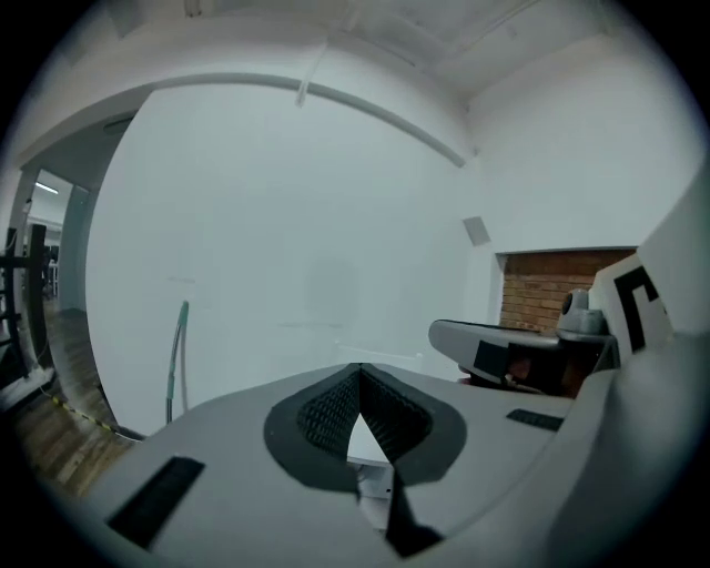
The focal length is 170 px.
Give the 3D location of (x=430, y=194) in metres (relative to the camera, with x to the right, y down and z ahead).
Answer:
(0.475, -0.562, 0.943)

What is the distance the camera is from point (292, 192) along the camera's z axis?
637mm

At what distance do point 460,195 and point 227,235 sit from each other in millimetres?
1483

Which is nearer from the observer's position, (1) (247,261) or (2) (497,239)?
(1) (247,261)

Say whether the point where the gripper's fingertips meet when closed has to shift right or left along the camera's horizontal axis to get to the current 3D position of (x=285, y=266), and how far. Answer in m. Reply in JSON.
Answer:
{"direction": "left", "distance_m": 0.296}

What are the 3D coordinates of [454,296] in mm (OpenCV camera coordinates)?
(685, 98, 1072)

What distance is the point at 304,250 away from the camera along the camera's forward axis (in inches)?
26.64

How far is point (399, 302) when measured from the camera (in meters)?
0.883

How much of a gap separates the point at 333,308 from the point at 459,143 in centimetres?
160.1

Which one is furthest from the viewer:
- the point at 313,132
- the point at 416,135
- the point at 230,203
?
the point at 416,135

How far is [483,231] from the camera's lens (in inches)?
41.51

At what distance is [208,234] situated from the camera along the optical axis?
51.9 centimetres

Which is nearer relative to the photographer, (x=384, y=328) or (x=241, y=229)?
(x=241, y=229)

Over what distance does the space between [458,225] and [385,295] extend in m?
0.788

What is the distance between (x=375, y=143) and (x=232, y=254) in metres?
0.917

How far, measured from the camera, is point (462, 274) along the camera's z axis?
1097mm

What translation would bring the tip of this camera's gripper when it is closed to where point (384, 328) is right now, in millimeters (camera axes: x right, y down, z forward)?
(139, 189, 744)

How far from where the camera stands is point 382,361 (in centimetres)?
61.7

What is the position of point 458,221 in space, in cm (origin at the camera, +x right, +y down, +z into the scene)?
(74.1, -44.5, 106.3)

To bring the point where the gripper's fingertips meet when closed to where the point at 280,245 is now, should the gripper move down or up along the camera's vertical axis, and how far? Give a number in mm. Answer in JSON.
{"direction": "up", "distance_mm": 204}

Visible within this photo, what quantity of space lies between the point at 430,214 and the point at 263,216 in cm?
91.8

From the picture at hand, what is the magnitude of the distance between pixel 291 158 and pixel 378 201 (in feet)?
1.528

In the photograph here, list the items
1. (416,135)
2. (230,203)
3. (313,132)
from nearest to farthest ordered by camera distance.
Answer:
(230,203), (313,132), (416,135)

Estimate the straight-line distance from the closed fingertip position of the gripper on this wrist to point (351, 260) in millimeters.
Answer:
670

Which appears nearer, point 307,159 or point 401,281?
point 307,159

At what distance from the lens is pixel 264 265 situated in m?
0.618

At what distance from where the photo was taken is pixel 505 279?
1.100 meters
